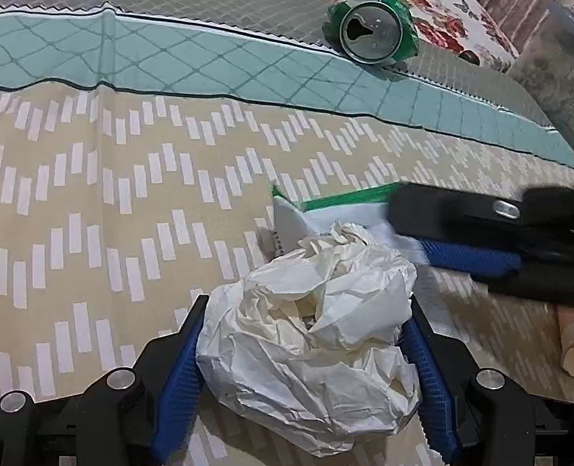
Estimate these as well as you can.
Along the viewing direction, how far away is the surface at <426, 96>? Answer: 0.334 m.
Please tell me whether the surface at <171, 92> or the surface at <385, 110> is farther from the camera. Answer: The surface at <385, 110>.
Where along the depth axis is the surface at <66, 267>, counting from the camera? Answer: 0.116 m.
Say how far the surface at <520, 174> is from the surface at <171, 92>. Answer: 0.333 m.
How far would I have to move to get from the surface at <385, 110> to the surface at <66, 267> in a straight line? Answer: 0.238 m.
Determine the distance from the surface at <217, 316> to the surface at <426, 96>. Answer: 0.316 m.
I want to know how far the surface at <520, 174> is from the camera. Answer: 0.337 m.
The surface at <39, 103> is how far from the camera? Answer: 0.142 m.
